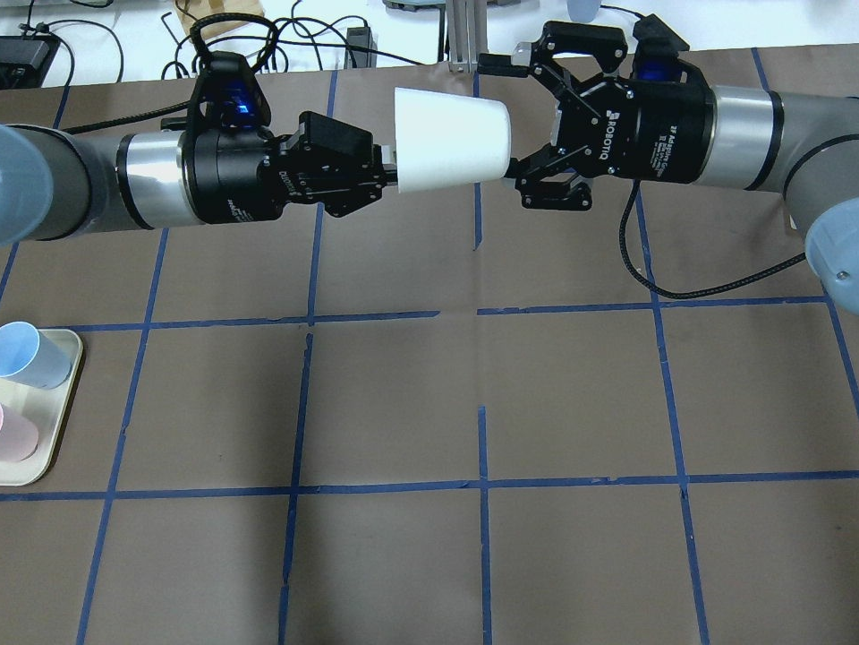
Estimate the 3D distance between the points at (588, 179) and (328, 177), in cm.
21.1
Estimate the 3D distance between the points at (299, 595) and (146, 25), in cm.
117.2
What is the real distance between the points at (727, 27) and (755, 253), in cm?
54.6
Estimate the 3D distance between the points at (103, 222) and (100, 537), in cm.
49.0
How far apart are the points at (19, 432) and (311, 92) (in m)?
0.675
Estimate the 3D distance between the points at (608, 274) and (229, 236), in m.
0.575
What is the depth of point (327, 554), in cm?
76.5
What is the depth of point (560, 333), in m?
0.865
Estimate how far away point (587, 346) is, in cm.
85.5
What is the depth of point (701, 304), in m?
0.870
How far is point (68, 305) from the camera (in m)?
0.928
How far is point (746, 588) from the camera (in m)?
0.720
